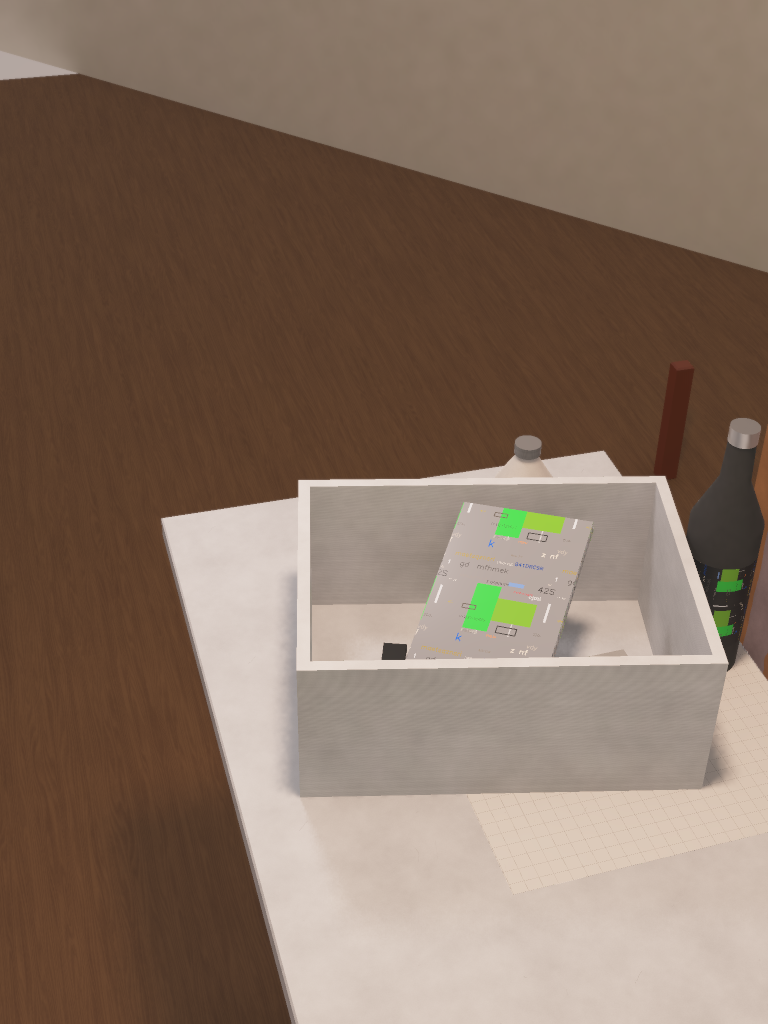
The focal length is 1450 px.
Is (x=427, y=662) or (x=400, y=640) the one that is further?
(x=400, y=640)

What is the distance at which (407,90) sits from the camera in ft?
15.625

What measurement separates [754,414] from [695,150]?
996 mm

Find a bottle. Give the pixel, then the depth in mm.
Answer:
[729, 535], 1467 mm

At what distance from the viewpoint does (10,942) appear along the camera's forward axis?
2396 mm

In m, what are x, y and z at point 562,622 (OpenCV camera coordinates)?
(0.178, 0.110, 1.449)

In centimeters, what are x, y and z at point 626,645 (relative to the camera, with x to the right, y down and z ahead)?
(26.9, 14.8, 161.4)

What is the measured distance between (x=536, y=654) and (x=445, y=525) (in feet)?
0.752

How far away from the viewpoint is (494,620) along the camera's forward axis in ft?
4.787

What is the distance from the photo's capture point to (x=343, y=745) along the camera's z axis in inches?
54.74

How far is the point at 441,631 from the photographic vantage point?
1.465 m

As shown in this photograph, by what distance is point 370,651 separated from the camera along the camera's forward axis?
1.599 metres

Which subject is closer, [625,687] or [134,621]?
[625,687]

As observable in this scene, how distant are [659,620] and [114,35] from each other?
4446 mm

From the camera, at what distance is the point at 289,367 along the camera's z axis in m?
3.870

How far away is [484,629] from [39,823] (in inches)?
55.92

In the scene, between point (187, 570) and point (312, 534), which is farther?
point (187, 570)

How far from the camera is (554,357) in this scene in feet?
12.905
